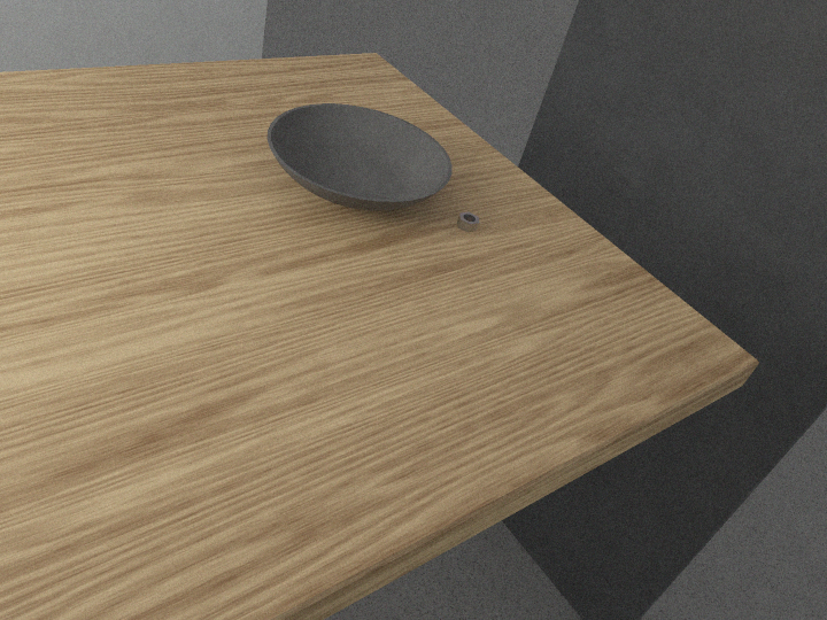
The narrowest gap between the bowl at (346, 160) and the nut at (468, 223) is 2.6 cm.
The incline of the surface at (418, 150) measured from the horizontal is 47°.
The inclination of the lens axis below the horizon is 39°.
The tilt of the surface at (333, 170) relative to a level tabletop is 0°.
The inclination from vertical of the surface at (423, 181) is 52°.
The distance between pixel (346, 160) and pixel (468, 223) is 12.5 cm.
